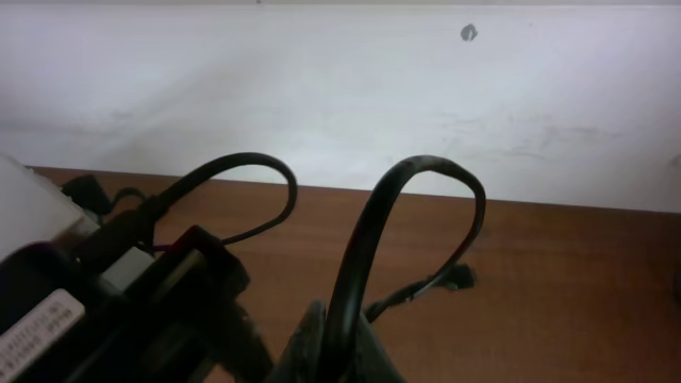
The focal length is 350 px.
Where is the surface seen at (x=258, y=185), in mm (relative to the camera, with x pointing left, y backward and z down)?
(160, -696, -11)

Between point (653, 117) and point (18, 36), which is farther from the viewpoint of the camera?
point (18, 36)

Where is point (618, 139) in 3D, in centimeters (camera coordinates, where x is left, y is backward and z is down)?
(-39.5, -48.1, -7.2)

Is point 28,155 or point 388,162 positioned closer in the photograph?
point 388,162

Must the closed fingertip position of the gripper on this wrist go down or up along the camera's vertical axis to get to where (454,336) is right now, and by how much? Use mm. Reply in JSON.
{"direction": "down", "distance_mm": 185}

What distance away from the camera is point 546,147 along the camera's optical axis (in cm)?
51.1

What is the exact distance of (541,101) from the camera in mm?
444

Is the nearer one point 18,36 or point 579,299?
point 18,36

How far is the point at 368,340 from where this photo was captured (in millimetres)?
69

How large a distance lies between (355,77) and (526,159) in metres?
0.301

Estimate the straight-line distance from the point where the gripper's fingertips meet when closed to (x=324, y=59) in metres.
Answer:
0.394

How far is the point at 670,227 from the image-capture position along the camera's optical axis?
1.935 ft

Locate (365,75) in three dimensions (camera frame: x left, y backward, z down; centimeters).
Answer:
(-3.6, -44.6, -15.0)

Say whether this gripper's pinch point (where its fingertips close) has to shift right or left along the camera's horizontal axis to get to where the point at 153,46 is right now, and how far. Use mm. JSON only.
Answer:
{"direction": "left", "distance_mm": 242}

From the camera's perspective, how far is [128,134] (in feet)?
2.038

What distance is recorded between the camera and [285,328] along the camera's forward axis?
54.1cm

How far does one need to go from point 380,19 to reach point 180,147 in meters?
0.436

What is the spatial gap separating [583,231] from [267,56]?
0.593 meters

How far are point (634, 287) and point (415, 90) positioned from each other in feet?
1.543

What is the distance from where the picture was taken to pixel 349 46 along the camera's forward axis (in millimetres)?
415

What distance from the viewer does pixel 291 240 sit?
62.4 centimetres

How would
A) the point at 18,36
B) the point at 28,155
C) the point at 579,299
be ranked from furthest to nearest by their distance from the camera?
the point at 28,155 > the point at 579,299 > the point at 18,36

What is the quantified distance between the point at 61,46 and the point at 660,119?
808 millimetres

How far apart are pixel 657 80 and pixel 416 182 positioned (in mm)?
344

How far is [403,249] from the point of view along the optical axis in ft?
1.968

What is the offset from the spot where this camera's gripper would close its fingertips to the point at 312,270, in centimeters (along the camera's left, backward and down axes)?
(4.3, -49.5, 10.1)

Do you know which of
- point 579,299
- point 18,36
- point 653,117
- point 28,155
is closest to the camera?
point 653,117
